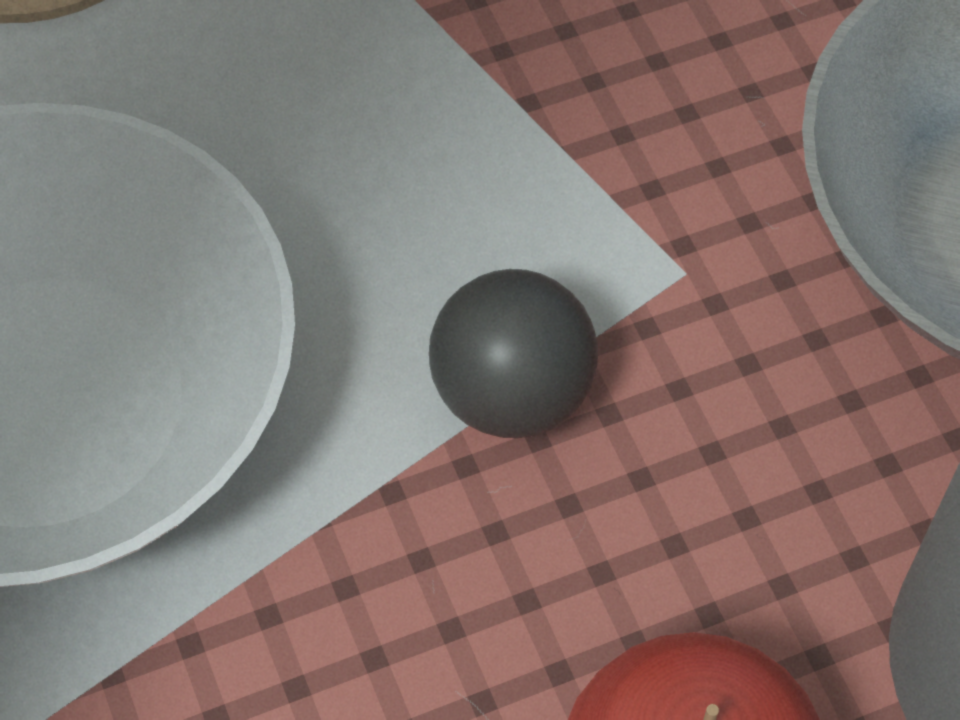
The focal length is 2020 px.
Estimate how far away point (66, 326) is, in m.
0.53
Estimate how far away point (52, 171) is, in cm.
53.4
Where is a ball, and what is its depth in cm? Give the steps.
Position in the image: (513, 353)
Opposite edges: (429, 353), (597, 353)
Size in the image = 597 - 429 = 168 px
Physical size ~ 4.2 cm
Depth = focal length * physical size / size in the image = 2020 * 4.2 / 168 = 50.5 cm
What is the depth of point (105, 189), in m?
0.53
